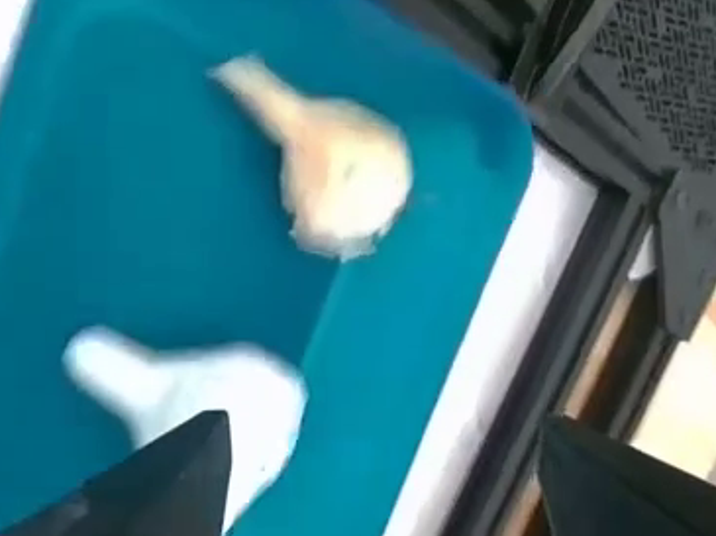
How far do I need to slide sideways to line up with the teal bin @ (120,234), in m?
0.074 m left, approximately.
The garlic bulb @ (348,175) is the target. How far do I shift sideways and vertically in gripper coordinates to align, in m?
Move the gripper 0.005 m left and 0.032 m up.
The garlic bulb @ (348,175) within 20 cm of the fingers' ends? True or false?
True
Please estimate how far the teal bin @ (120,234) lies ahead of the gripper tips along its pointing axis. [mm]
About 94 mm.
